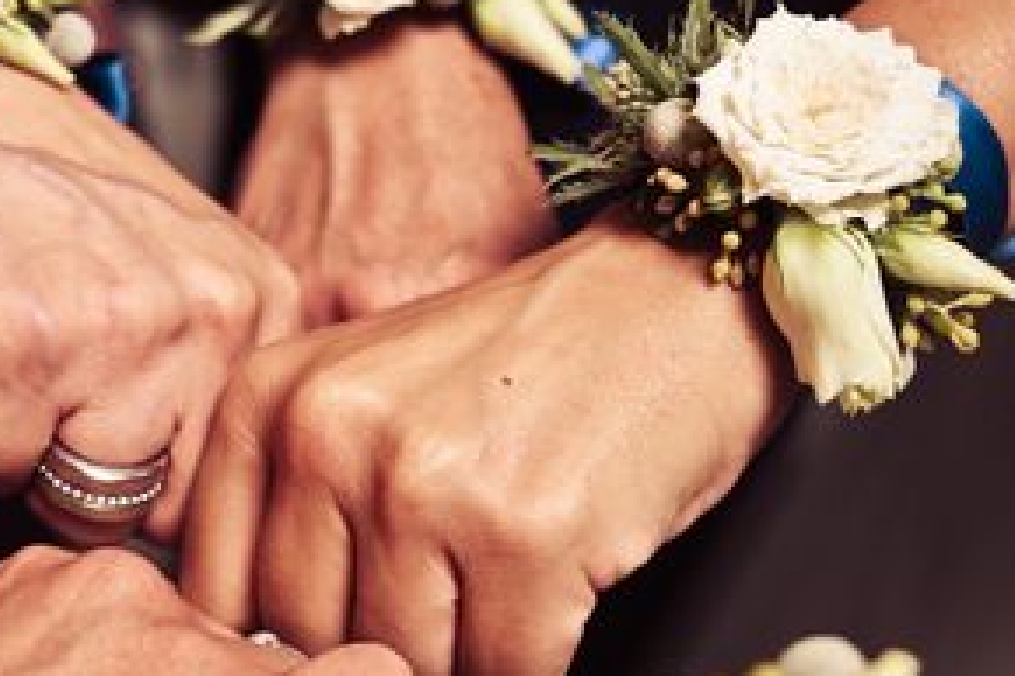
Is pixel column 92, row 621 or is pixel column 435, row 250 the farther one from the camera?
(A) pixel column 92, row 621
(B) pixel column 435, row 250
(B) pixel column 435, row 250
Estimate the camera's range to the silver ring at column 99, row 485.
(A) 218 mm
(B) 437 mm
(B) 437 mm
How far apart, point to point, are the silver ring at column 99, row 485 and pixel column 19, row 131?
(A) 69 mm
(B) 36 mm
(A) 69 mm
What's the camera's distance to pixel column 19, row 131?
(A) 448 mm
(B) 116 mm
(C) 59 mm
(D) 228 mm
(A) 448 mm
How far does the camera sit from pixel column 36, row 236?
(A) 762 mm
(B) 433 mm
(B) 433 mm
